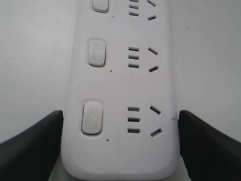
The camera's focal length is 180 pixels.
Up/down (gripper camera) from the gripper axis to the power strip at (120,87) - Up
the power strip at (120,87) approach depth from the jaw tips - 0.7 centimeters
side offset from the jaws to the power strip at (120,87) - Left: 0.1 centimeters
